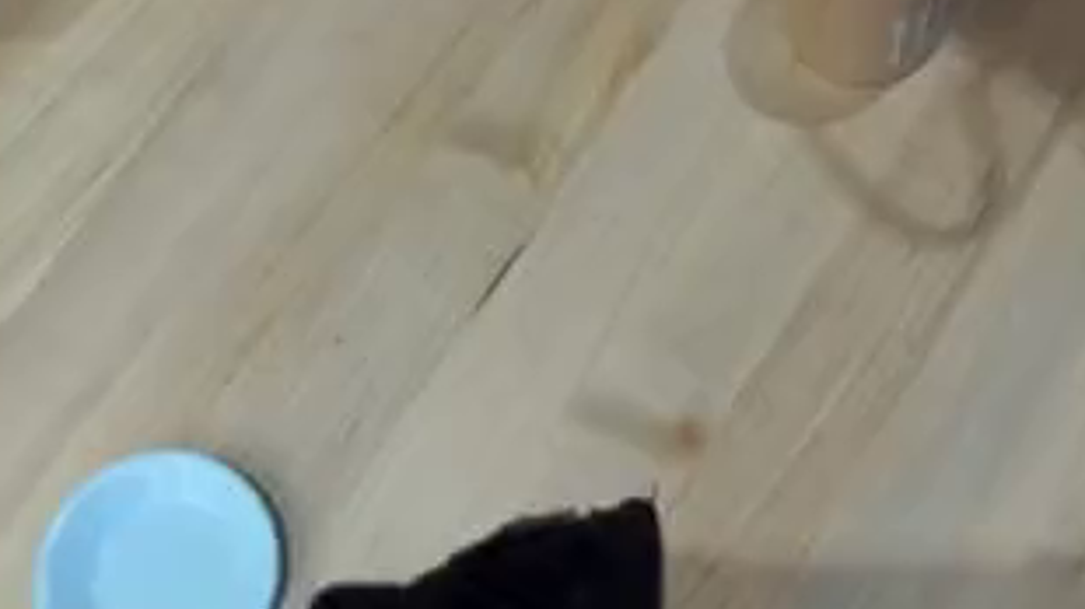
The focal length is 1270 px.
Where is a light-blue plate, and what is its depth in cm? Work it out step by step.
Position in the image: (159, 554)
Edges: (36, 575), (281, 575)
Size in pixels = 281 - 36 = 245 px
Actual size ≈ 7.9 cm
Distance = focal length · actual size / size in pixels = 1270 · 7.9 / 245 = 41.0 cm
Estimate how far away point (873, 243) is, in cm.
42.5
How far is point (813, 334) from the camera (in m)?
0.42
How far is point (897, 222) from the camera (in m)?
0.43
